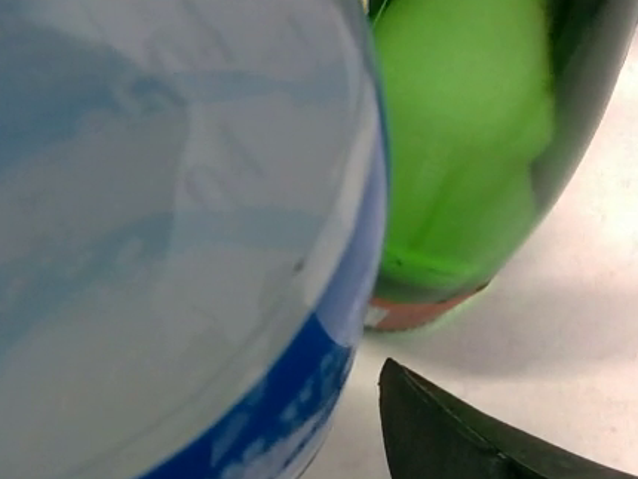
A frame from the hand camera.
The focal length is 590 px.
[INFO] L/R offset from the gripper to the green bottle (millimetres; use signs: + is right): +48
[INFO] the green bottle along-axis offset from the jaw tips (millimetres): 9
